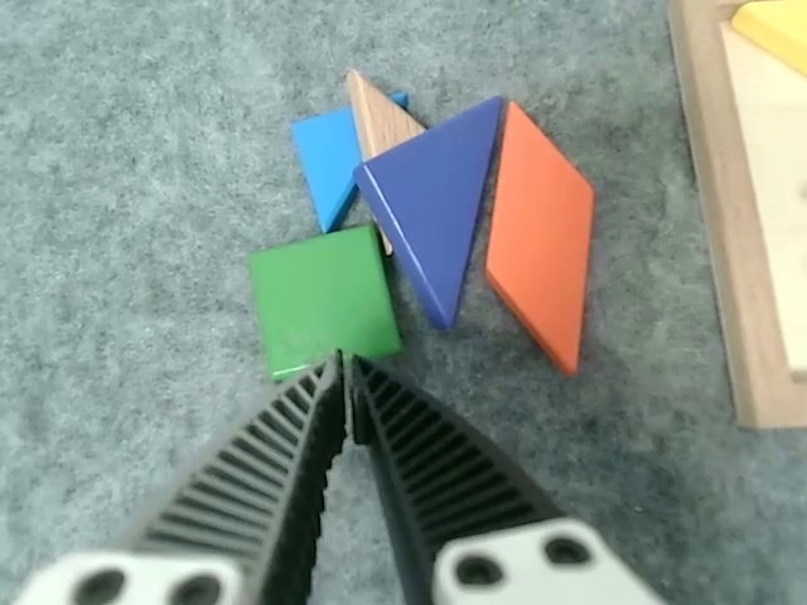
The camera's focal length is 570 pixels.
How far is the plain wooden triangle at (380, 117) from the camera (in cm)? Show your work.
True span ≈ 2.1 cm
Endpoints: (357, 70), (394, 145)
Span in pixels = √((394 − 357)² + (145 − 70)²) = 84 px
Depth = focal length × true span / span in pixels = 570 × 2.1 / 84 = 14.2 cm
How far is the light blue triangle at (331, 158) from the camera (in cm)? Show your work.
True span ≈ 2.8 cm
Endpoints: (319, 115), (346, 209)
Span in pixels = √((346 − 319)² + (209 − 115)²) = 98 px
Depth = focal length × true span / span in pixels = 570 × 2.8 / 98 = 16.3 cm
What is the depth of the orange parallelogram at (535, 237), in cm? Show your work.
True span ≈ 2.5 cm
Endpoints: (489, 233), (591, 242)
Span in pixels = √((591 − 489)² + (242 − 233)²) = 102 px
Depth = focal length × true span / span in pixels = 570 × 2.5 / 102 = 14.0 cm
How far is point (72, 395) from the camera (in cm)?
16.0
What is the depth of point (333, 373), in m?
0.119
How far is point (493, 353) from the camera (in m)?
0.149
